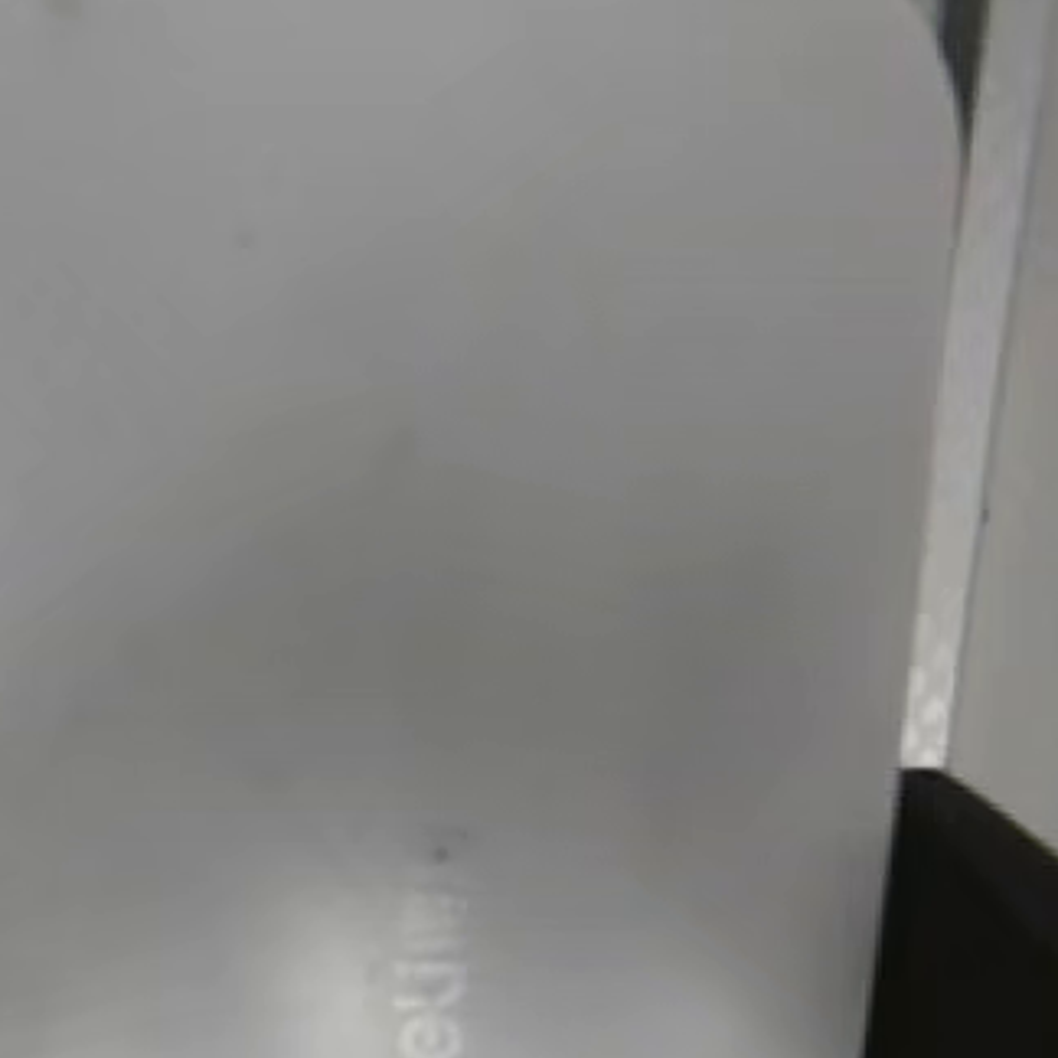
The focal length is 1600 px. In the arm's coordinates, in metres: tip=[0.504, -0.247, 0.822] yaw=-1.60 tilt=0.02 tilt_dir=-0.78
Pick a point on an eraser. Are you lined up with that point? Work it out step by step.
Eraser: at (416, 582)
Going straight down, the gripper lands at: (406, 891)
Error right in the image: about 0.000 m
Error up in the image: about 0.029 m
Image right, in the arm's axes = (cos(yaw), sin(yaw)) = (cos(-1.60), sin(-1.60)) = (-0.029, -1.000)
Image up, in the arm's axes = (-sin(yaw), cos(yaw)) = (1.000, -0.029)
Move = error right * image right + error up * image up = 0.000 * (-0.029, -1.000) + 0.029 * (1.000, -0.029) = (0.029, -0.001) m
Goal = tip + move = (0.504, -0.247) + (0.029, -0.001) = (0.533, -0.248) m
Length of the move = sqrt(0.029^2 + (-0.001)^2) = 0.029 m
Lined up (within 0.02 m)? 0.029 >= 0.02, so no
